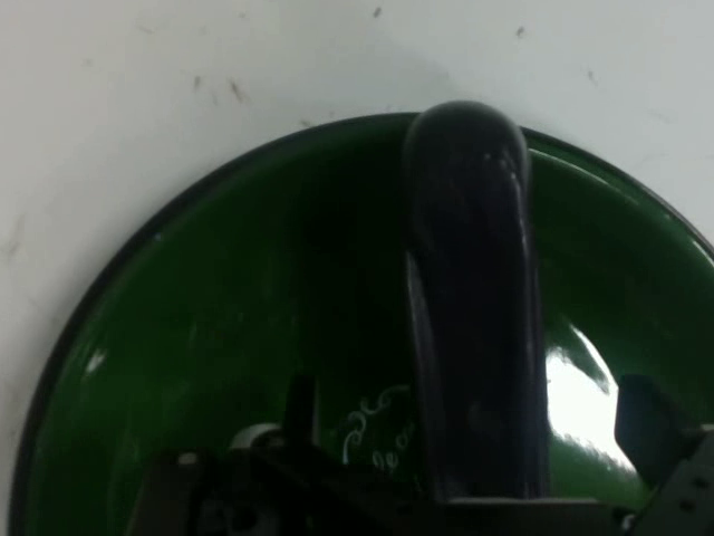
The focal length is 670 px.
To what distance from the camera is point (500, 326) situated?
0.576 feet

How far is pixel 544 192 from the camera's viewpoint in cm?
22.2

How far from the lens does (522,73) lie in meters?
0.249

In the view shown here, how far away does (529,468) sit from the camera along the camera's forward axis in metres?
0.176

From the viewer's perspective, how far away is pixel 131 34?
23.1cm

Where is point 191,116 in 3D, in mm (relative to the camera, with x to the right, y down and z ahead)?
(-56, -51, 228)

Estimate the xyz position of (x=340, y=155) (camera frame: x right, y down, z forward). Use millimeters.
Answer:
(-5, -35, 214)

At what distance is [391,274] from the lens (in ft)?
0.720

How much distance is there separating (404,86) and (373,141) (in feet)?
0.126

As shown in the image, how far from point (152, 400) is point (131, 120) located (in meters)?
0.092

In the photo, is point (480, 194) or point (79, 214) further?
point (79, 214)

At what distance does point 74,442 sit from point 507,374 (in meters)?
0.126

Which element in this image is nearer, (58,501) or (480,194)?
(480,194)

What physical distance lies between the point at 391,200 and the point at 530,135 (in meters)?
0.058

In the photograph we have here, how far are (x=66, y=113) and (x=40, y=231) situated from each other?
40mm

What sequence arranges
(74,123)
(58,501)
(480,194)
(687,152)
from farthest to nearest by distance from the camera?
(687,152) → (74,123) → (58,501) → (480,194)

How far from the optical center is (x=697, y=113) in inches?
10.06

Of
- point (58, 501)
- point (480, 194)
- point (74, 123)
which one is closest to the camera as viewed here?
point (480, 194)

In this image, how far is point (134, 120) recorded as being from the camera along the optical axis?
0.740 ft

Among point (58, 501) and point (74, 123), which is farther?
point (74, 123)

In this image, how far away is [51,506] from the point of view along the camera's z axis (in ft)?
0.641

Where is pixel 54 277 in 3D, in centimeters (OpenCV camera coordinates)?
(-9.5, 0.3, 21.2)

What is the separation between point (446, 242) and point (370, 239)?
47 millimetres
